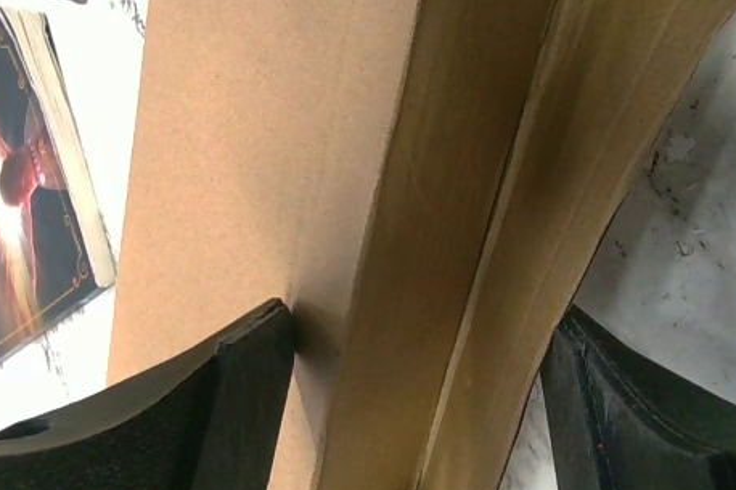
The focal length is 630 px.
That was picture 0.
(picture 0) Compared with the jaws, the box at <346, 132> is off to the left.
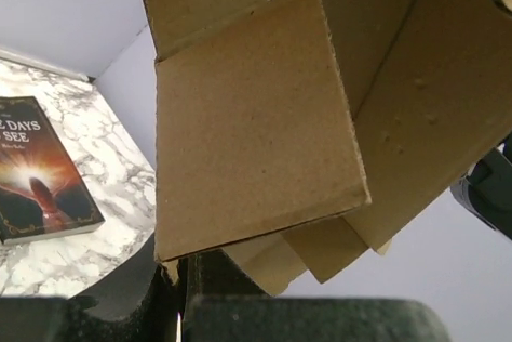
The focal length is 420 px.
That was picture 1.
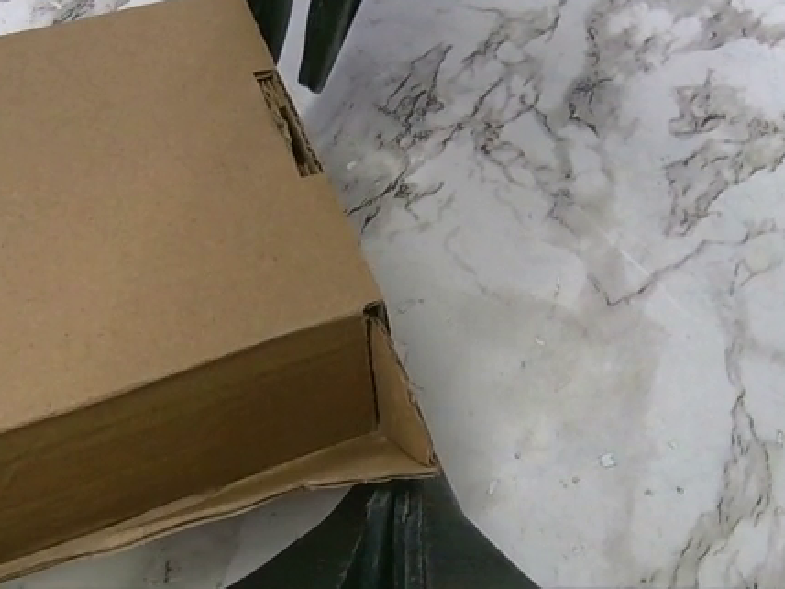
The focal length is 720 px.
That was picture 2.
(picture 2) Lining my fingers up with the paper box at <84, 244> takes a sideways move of 5 cm left.
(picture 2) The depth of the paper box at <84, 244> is 12 cm.
